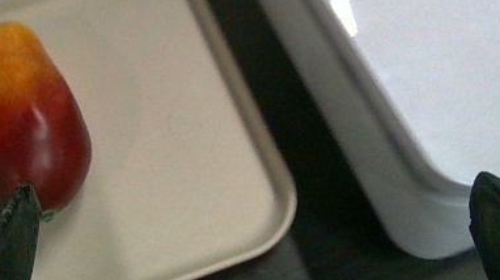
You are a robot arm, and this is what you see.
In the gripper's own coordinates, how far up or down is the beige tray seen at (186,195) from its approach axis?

down 119 mm

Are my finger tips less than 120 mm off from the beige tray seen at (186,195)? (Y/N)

N

